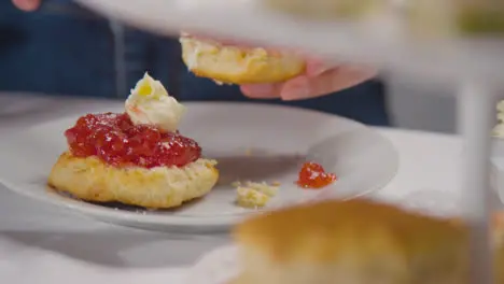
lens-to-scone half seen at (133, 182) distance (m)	0.48
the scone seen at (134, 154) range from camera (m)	0.49
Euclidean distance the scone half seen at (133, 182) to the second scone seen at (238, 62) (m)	0.07
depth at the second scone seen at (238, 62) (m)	0.51
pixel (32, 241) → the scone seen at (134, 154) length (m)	0.06
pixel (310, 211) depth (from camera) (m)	0.36
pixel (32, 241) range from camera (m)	0.46
